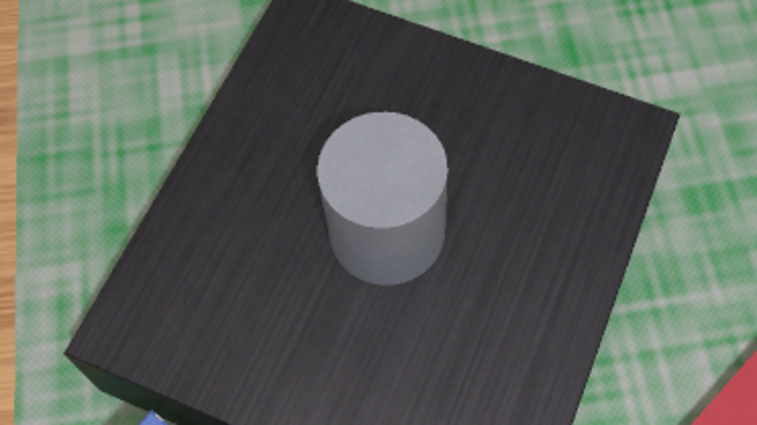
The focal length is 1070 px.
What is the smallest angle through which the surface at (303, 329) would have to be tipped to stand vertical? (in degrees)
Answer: ~90°.
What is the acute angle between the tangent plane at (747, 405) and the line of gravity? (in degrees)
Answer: ~90°.
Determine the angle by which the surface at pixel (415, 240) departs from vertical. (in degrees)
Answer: ~0°.
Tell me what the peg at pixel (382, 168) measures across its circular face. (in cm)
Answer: ~3 centimetres.
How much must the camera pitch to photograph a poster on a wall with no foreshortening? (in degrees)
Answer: ~65°.
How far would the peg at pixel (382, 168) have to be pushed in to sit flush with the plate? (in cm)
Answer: ~4 centimetres.
